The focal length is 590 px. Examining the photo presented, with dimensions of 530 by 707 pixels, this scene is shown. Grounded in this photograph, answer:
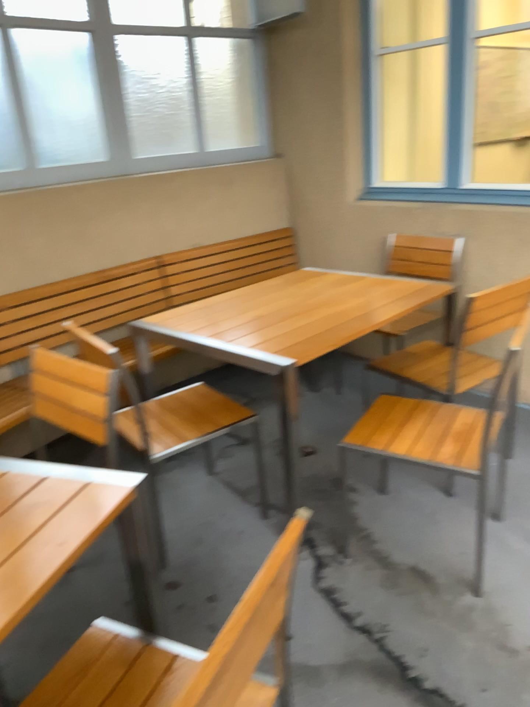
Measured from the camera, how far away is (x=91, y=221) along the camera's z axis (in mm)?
3180

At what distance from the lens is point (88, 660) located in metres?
1.20

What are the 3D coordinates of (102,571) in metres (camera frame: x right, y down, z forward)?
(-0.57, 0.80, 2.10)

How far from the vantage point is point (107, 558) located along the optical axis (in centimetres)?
217

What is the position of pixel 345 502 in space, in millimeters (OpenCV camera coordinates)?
(333, 642, 2424)

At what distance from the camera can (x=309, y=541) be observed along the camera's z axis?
221cm

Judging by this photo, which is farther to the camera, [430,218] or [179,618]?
[430,218]

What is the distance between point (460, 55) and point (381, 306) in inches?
58.3

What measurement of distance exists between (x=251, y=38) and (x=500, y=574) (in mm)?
3409

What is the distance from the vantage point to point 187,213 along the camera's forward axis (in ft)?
11.9

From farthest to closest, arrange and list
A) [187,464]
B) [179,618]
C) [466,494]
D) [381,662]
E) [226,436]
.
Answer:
[226,436] → [187,464] → [466,494] → [179,618] → [381,662]

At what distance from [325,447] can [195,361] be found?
1.24 m

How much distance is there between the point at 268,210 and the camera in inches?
160

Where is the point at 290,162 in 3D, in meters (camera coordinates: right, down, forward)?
(0.17, -1.20, 3.90)

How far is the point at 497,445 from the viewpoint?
2.60 metres

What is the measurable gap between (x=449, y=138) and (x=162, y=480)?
2.30 m

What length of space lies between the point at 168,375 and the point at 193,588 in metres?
1.77

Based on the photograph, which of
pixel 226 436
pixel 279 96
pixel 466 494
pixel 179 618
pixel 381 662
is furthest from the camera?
pixel 279 96

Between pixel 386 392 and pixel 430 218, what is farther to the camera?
pixel 430 218

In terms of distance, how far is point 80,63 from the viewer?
3.12 metres

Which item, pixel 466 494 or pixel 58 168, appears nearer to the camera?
pixel 466 494

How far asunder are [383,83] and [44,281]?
2.61 meters

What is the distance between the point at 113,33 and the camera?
3.21 m
